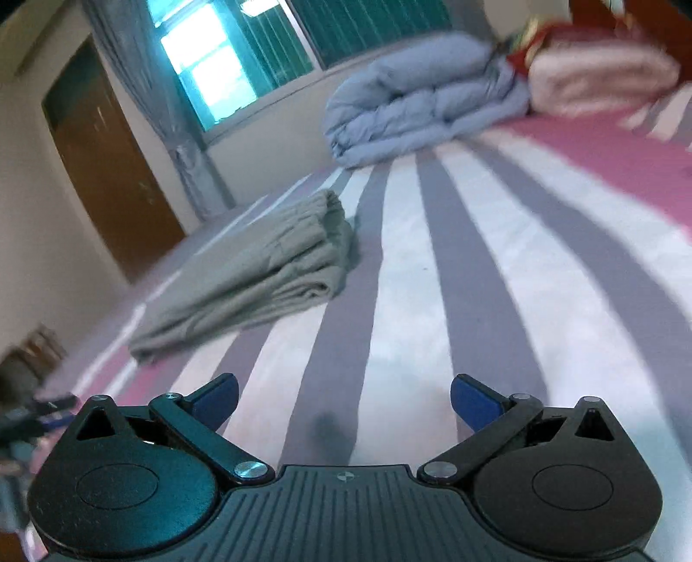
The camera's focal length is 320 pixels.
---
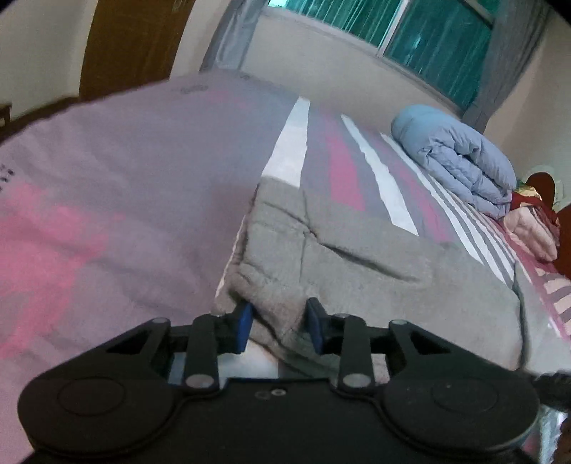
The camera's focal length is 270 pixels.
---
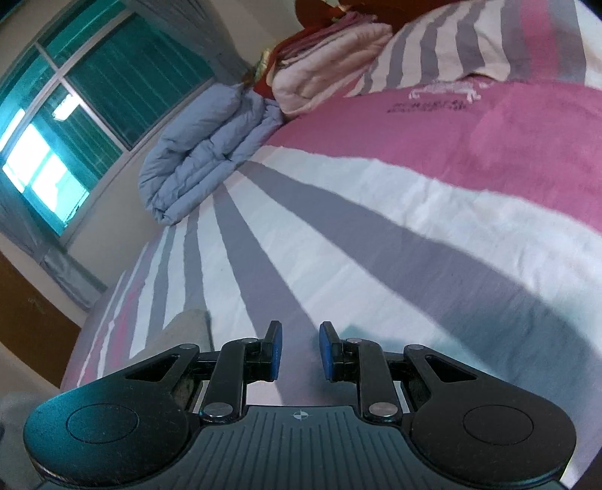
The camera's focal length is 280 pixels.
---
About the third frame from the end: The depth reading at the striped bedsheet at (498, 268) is 0.215 meters.
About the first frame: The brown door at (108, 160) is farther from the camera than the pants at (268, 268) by 1.319 meters.
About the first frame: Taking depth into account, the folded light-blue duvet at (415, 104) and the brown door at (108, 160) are 2.146 meters apart.
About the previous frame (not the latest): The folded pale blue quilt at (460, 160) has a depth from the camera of 0.804 meters.
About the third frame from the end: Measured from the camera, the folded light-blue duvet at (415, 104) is 0.698 meters away.
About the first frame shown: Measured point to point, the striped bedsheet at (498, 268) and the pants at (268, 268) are 0.227 meters apart.
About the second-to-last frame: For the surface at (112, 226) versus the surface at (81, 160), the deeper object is the surface at (81, 160).
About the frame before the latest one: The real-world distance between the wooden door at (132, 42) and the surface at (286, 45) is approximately 1.034 meters.
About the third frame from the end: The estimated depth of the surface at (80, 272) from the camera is 1.841 meters.
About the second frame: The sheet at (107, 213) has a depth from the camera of 0.184 meters.
